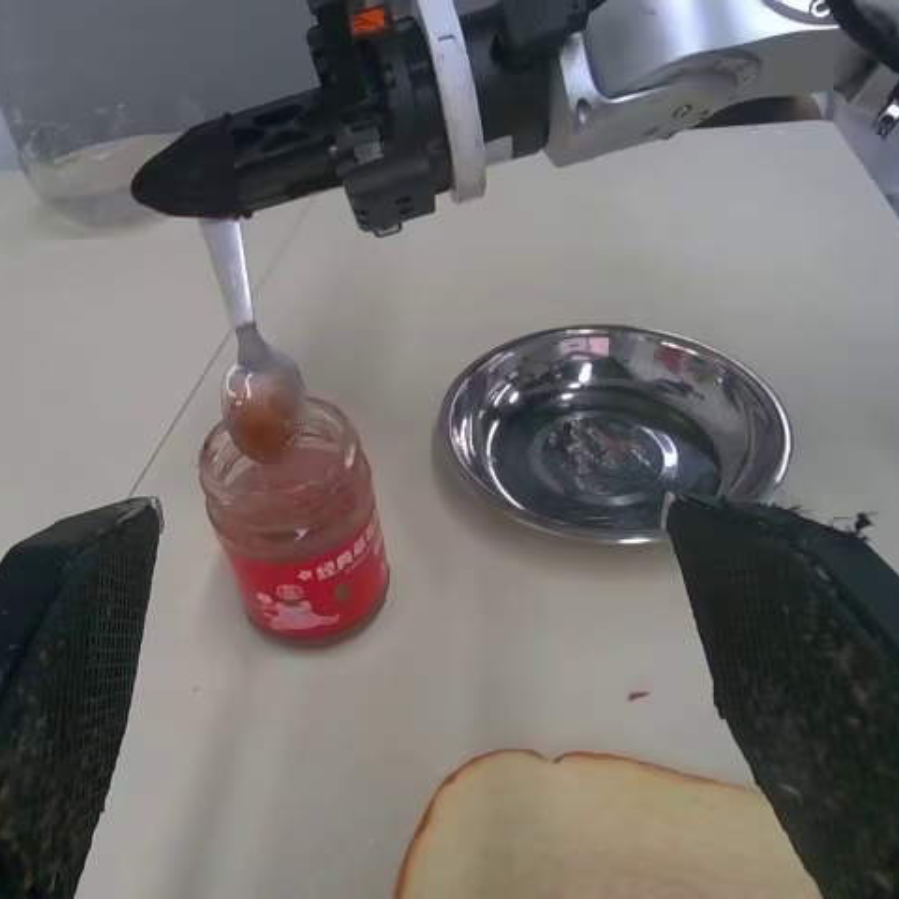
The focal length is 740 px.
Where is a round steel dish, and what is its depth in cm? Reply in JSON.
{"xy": [572, 426], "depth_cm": 33.8}
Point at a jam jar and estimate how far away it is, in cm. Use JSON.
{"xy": [293, 519], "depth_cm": 23.1}
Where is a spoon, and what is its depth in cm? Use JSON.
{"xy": [265, 384], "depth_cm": 22.8}
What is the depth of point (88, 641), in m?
0.074
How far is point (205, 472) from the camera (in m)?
0.240
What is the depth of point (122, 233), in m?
0.583
